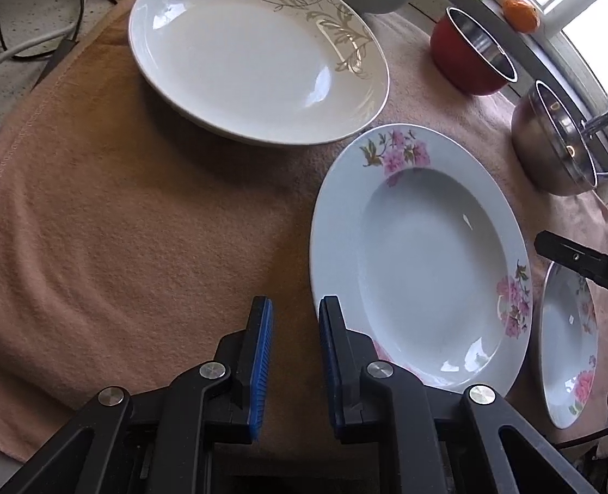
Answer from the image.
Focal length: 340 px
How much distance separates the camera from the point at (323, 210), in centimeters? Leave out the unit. 16.1
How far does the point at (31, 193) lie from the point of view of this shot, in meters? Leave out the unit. 0.125
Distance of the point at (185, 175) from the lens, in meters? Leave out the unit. 0.164
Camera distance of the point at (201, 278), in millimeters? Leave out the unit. 157
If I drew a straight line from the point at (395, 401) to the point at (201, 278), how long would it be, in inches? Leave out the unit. 4.5
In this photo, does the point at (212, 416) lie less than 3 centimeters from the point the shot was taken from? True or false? false
